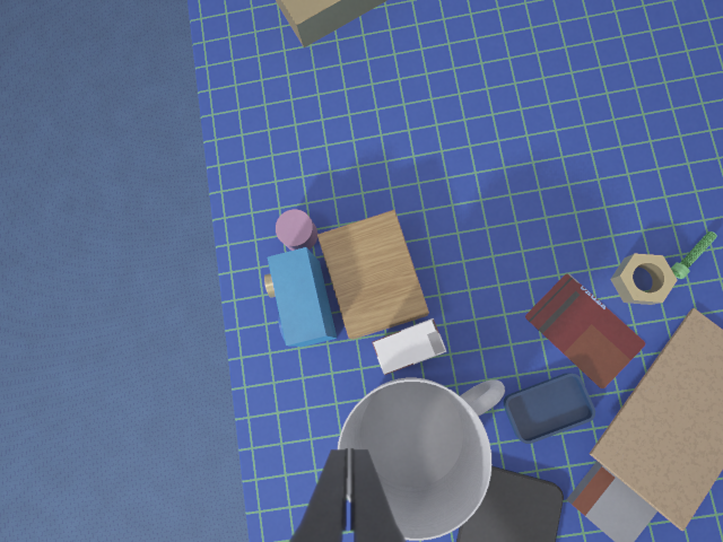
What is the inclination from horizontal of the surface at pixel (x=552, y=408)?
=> ~0°
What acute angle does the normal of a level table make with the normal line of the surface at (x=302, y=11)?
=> ~0°
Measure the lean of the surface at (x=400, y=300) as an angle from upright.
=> ~90°
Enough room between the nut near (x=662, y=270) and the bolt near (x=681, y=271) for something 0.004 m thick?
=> yes
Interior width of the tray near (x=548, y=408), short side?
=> ~0.036 m
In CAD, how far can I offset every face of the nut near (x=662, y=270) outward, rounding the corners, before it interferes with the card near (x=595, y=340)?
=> ~0.013 m
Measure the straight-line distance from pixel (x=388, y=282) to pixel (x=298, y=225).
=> ~0.093 m
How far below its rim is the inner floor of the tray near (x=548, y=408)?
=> ~0.009 m
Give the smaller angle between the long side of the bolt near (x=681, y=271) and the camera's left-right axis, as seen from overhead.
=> ~46°
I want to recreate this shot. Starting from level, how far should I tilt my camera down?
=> ~80°
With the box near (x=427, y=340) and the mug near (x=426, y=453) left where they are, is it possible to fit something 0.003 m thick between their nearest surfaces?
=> yes
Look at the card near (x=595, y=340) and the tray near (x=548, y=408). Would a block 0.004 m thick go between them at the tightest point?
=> yes
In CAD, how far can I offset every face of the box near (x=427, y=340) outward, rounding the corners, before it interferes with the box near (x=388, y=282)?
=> ~0.008 m
